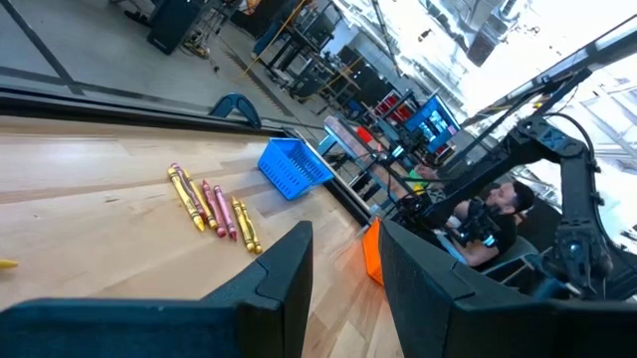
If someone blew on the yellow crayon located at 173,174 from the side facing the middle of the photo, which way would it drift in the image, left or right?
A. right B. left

B. left

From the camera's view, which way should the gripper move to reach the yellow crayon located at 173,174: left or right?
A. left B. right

A. left

